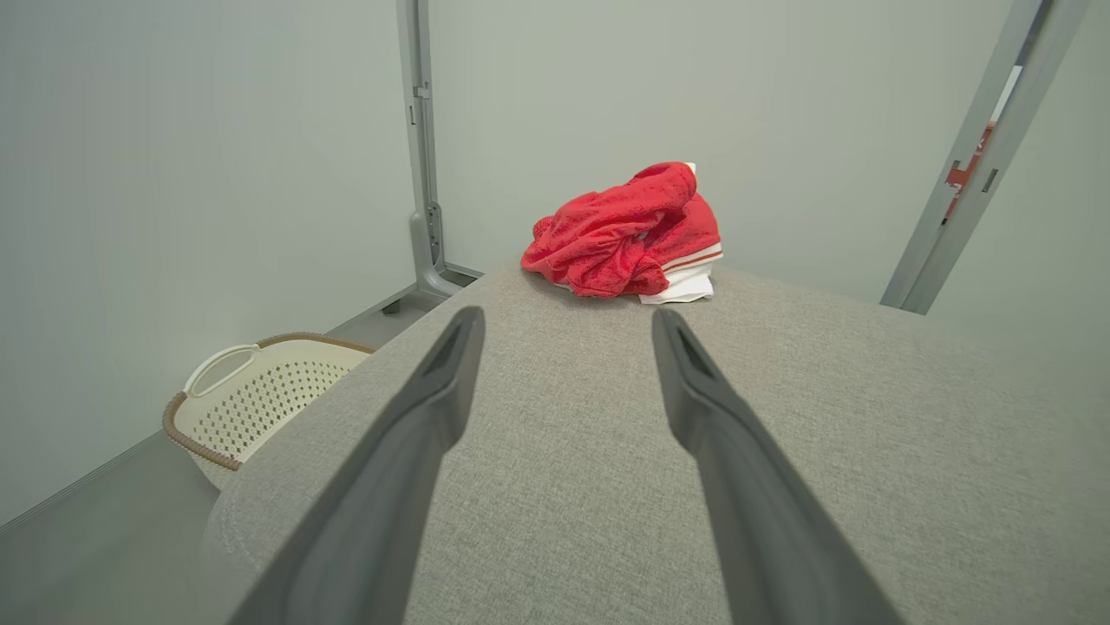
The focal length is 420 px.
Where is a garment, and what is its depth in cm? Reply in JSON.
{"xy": [634, 231], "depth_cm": 39.1}
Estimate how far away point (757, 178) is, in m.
0.731
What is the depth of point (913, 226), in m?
0.660
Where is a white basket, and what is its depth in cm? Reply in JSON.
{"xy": [225, 417], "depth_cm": 62.2}
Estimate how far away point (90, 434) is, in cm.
49.6
